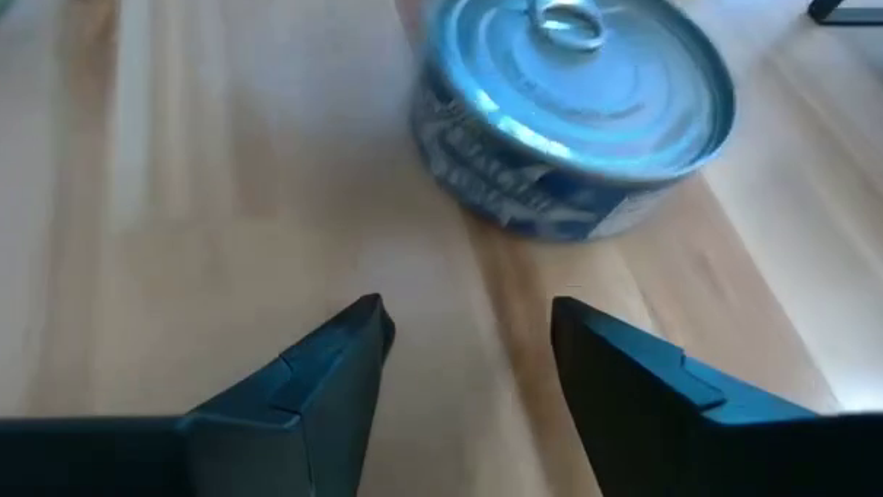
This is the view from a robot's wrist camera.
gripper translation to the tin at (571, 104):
Right 2.4 centimetres, up 4.5 centimetres, forward 2.4 centimetres.
